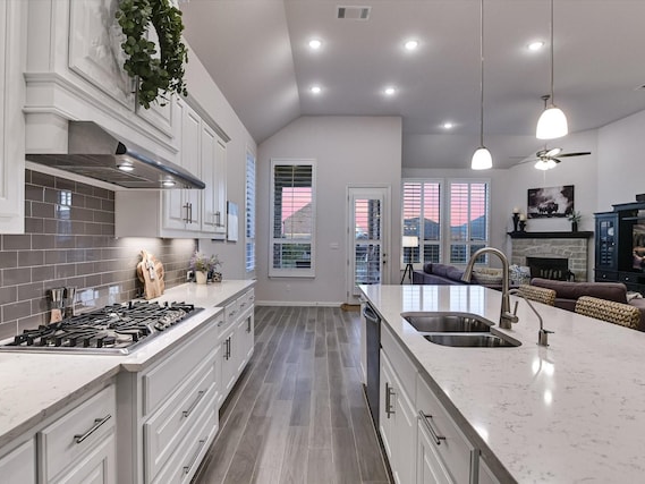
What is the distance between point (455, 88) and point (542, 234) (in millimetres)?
4608

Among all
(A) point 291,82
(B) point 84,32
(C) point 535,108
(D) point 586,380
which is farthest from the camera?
(C) point 535,108

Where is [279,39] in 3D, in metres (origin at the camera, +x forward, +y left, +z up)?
(4.07, 0.50, 2.36)

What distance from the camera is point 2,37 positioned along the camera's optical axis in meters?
1.04

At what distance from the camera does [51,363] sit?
3.82ft

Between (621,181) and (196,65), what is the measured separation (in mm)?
8011

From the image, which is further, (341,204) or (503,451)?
(341,204)

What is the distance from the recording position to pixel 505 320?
170 centimetres

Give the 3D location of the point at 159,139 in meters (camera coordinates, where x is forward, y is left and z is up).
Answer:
(1.93, 0.90, 0.56)

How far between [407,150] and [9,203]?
8.31 metres

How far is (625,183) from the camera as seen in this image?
6.92 meters

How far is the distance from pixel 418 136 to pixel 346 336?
532 cm

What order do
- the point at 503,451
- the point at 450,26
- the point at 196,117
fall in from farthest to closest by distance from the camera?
the point at 450,26 → the point at 196,117 → the point at 503,451

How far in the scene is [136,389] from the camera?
1225mm

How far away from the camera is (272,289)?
690 centimetres

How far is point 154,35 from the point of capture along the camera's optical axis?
72.1 inches

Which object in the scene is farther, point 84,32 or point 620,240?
point 620,240

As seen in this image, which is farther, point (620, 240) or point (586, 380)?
point (620, 240)

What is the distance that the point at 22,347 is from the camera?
1.27m

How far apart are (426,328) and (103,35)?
214 centimetres

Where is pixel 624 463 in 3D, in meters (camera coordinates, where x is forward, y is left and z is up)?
(0.67, -0.57, -0.42)

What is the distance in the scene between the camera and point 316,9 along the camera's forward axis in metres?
3.70

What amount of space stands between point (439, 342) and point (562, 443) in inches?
40.5
